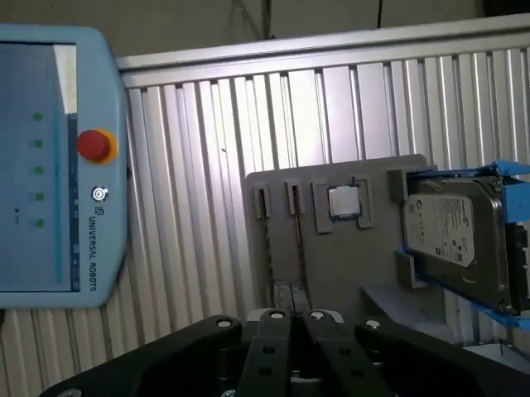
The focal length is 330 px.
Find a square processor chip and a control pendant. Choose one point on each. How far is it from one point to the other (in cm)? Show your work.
Square processor chip: pixel (345, 201), depth ≈ 35.9 cm
Control pendant: pixel (50, 165), depth ≈ 33.9 cm
Difference in the image plane ≈ 31.6 cm
Depth difference = 35.9 − 33.9 = 2.0 cm
Straight-line distance = √(difference in the image plane² + depth difference²) = √(31.6² + 2.0²) = 31.7 cm
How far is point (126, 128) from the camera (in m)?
0.366
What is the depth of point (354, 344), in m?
0.092
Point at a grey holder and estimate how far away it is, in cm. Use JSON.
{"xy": [356, 257], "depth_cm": 37.3}
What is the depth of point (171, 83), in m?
0.367
